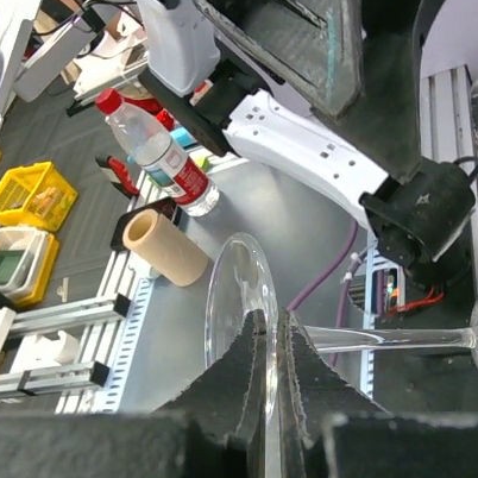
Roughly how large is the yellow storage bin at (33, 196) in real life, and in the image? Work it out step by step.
Actual size ≈ 37.9 cm
Edge pixels: (16, 225), (52, 164)
Size in pixels = √((52 − 16)² + (225 − 164)²) = 71 px
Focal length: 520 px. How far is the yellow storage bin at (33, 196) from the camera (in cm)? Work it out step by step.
Distance from the camera = focal length × actual size ÷ size in pixels = 520 × 37.9 ÷ 71 = 277.6 cm
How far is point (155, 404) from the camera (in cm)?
64.3
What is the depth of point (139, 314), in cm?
75.2
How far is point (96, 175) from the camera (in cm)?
289.3
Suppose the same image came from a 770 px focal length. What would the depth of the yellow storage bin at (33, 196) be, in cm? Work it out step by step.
Distance from the camera = focal length × actual size ÷ size in pixels = 770 × 37.9 ÷ 71 = 411.0 cm
